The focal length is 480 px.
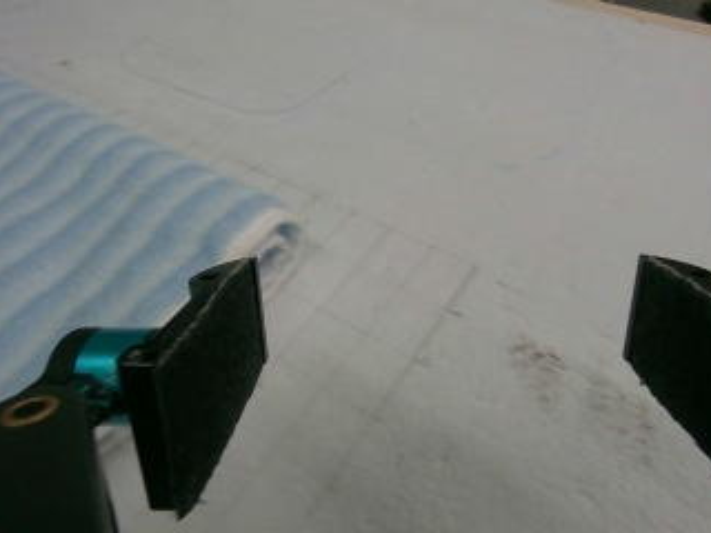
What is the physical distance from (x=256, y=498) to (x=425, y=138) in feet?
0.581

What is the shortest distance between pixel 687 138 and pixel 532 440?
18.5 centimetres

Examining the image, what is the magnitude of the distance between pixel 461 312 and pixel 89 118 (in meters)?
0.222

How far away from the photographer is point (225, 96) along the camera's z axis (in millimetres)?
276

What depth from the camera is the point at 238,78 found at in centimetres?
28.9

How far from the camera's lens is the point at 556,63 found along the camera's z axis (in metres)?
0.283

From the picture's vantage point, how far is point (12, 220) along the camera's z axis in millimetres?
218

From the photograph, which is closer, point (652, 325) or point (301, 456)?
point (652, 325)

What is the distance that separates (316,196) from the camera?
217 mm

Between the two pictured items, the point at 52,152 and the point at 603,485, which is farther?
the point at 52,152

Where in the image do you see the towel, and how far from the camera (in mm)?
[61,223], 215 mm

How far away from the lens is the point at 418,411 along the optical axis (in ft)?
0.486

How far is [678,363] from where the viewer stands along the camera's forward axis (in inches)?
3.23

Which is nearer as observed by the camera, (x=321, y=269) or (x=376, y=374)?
(x=376, y=374)

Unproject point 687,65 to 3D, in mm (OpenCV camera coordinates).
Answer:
(200, -122, 274)

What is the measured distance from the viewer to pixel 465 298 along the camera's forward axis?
17.5 cm

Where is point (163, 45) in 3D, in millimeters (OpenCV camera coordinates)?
(-124, -144, 323)

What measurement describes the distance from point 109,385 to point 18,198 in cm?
19.9
